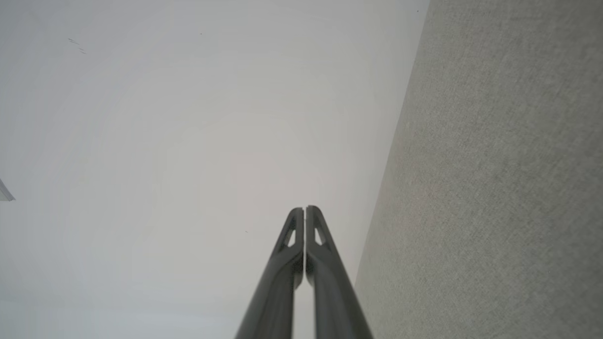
distance camera to the point at column 523, row 231 (millimetres): 149
farthest of the point at column 479, row 214 and the point at column 446, row 71: point at column 446, row 71
the point at column 435, row 81 behind the point at column 551, row 103 (depth) (millimetres): 126
the point at column 508, row 311 z distance from camera (millimetres): 158
the point at column 549, row 333 depth (from camera) (millimetres): 130
Euclidean the point at column 551, row 103–the point at column 523, row 231 (millimetres): 79
estimated 3D distance, the point at column 508, row 311 to the point at column 435, row 81 (millimetres): 215
